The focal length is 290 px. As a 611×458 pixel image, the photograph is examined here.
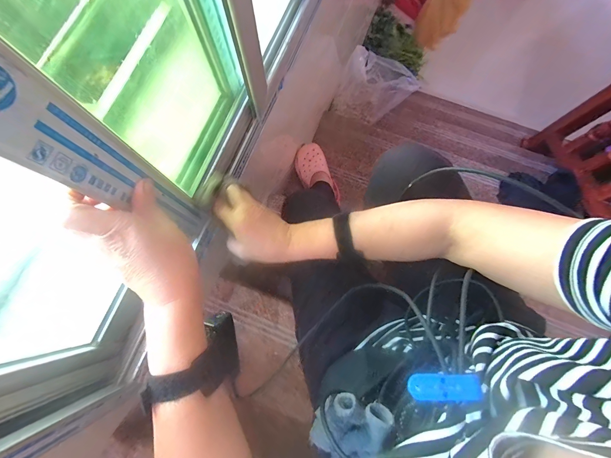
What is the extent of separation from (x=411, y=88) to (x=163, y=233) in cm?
115.7

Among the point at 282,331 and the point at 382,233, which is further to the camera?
the point at 282,331

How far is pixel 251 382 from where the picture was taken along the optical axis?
55.1 centimetres

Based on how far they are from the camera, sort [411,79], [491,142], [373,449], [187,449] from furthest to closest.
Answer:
1. [491,142]
2. [411,79]
3. [373,449]
4. [187,449]

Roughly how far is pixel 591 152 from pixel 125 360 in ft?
6.27

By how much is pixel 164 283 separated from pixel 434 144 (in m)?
1.48

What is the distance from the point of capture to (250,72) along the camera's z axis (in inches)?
15.35

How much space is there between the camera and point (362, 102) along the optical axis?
1253 millimetres

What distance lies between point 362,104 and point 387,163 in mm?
919

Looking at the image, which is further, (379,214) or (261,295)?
(261,295)

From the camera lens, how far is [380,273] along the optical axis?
470 millimetres

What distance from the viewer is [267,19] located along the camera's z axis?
84.5 centimetres

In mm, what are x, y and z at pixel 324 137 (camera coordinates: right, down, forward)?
(80, -387, 1207)

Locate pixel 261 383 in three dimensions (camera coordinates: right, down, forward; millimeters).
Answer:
(-86, 300, 554)

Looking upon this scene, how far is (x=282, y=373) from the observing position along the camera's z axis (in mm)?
566

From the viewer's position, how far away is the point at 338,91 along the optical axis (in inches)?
48.96

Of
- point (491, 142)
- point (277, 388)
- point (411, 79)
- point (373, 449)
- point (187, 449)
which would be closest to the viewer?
point (187, 449)

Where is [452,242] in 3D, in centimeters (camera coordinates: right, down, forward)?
(16.6, 1.5, 32.2)

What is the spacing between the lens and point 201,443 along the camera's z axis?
23.7cm

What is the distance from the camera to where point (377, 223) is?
1.152 feet

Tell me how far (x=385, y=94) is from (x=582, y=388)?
3.887ft

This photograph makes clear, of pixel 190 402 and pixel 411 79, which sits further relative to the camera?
pixel 411 79
